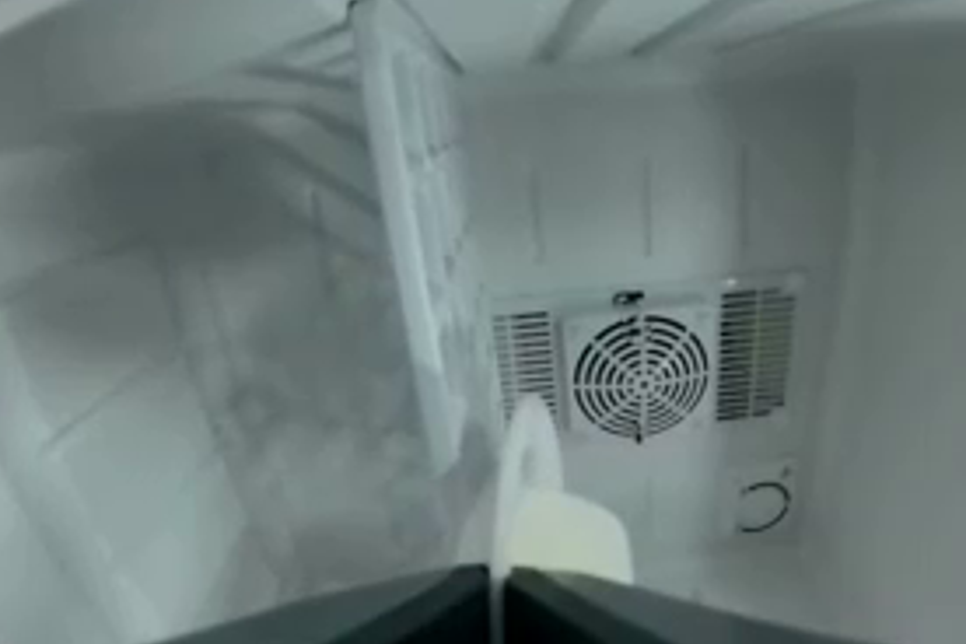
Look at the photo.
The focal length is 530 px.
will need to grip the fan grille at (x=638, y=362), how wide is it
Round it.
8 centimetres

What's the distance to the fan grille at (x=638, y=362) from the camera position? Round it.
29 centimetres

